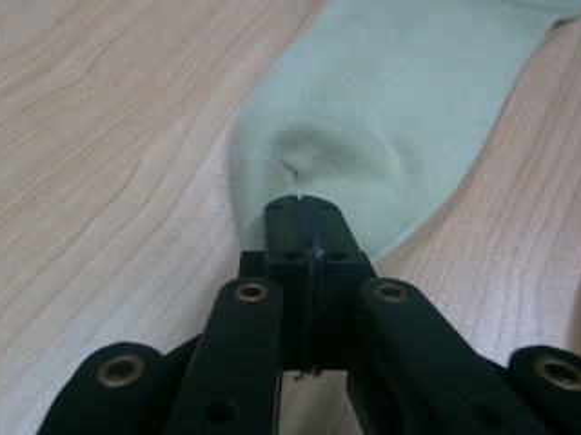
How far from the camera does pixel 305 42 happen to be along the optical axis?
0.14m

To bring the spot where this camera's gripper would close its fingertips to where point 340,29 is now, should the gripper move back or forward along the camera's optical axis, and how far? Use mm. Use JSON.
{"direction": "forward", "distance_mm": 30}

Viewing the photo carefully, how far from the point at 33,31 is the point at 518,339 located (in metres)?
0.21

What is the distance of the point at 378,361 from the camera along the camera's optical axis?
0.06 meters

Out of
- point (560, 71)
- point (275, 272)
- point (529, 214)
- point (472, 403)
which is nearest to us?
point (472, 403)

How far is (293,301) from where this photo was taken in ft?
0.25

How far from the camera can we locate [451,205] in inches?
4.79

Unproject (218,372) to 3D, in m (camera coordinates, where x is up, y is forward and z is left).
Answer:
(-0.021, 0.053, 0.010)

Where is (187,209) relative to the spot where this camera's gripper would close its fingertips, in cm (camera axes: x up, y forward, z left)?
(1.0, 0.7, 3.3)

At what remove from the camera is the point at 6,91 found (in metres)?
0.15

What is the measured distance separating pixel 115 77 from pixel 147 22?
0.03m

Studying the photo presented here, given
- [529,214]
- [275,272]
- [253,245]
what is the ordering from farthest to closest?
1. [529,214]
2. [253,245]
3. [275,272]

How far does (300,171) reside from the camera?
0.11 m

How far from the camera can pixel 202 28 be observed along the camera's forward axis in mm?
162

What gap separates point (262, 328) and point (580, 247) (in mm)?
102

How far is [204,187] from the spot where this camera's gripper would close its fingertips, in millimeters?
35

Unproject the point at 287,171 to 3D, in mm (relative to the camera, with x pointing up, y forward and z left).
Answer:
(13, 110, 1)

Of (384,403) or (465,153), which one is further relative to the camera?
(465,153)

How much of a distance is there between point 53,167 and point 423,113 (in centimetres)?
12.3

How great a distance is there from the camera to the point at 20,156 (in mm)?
131

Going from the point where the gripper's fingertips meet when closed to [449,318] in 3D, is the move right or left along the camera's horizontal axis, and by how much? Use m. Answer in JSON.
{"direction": "right", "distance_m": 0.040}

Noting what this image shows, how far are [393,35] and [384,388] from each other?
125 mm

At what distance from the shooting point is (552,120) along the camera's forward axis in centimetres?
13.8

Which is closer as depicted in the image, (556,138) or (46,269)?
(46,269)

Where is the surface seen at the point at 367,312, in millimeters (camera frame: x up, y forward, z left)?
(-16, 69, -13)

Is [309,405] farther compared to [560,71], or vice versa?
[560,71]

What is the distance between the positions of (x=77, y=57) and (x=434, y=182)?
5.72 inches
